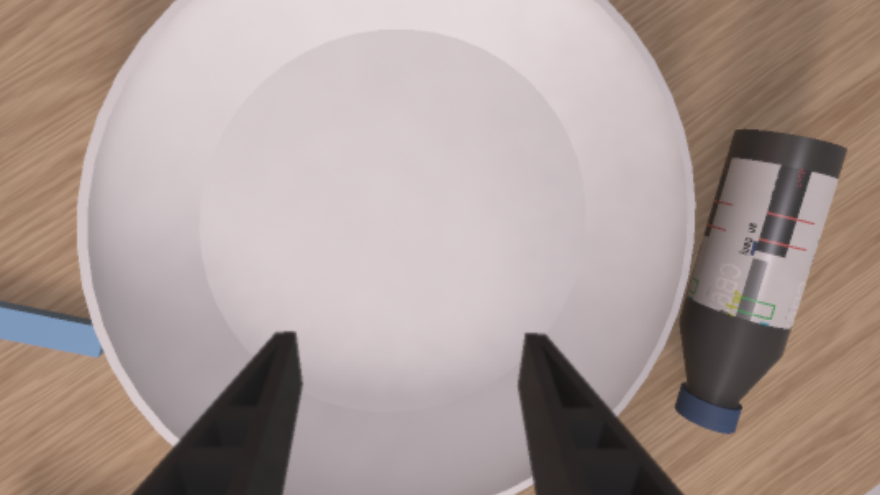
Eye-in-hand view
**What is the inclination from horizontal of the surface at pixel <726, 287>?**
58 deg

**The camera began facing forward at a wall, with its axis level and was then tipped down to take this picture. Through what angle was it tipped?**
73 deg

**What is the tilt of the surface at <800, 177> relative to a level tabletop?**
20 deg

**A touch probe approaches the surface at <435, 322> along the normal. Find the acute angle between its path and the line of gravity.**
0 deg

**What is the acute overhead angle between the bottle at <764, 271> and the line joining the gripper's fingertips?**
77 deg

